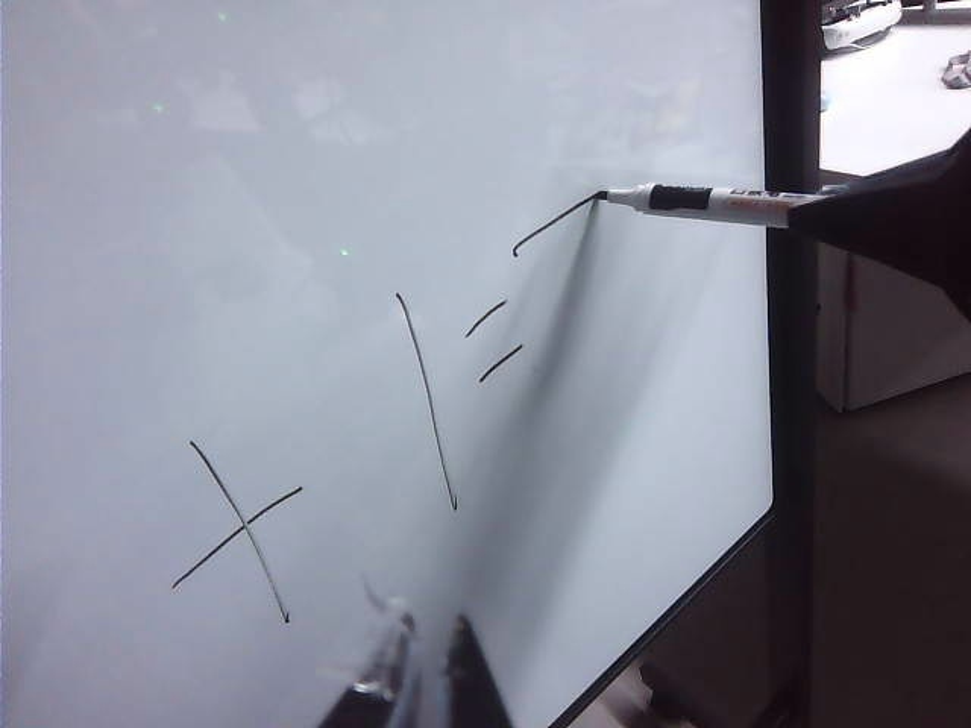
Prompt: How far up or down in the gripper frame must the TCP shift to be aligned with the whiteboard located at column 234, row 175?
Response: Up: 2.1 cm.

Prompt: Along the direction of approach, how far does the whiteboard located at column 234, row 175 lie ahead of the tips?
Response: 17.7 cm.

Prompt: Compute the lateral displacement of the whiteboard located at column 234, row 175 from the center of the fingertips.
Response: Left: 8.4 cm.

